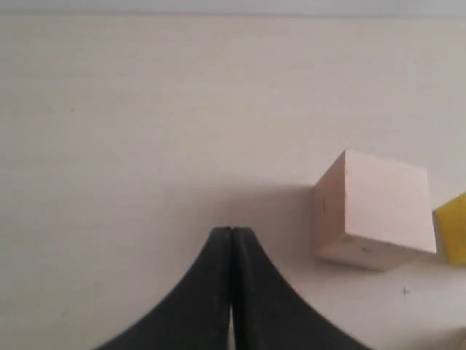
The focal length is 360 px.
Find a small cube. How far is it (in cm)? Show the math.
Location: (374, 222)
Edges: (313, 209), (431, 211)
Apparent size = sqrt((431 - 313)^2 + (211 - 209)^2) = 118 px
True size: about 10.8 cm
Distance from the camera = focal length * true size / apparent size = 360 * 10.8 / 118 = 32.9 cm
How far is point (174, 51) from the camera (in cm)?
46.2
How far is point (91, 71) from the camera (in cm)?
42.7
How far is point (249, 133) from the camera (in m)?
0.42
